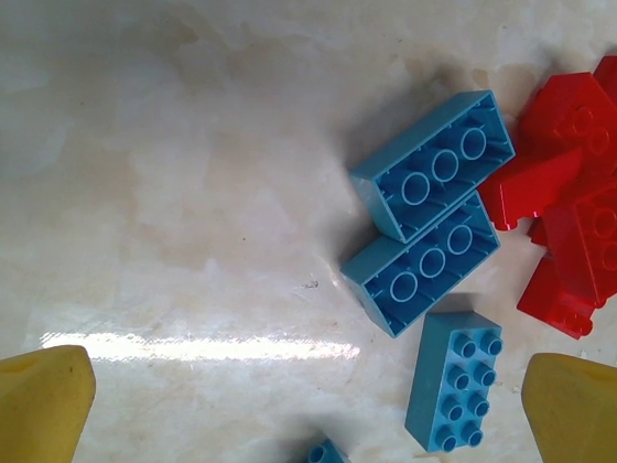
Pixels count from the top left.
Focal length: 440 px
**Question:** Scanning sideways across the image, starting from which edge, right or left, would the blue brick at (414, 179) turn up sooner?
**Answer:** right

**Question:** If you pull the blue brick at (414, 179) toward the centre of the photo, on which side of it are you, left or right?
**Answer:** left

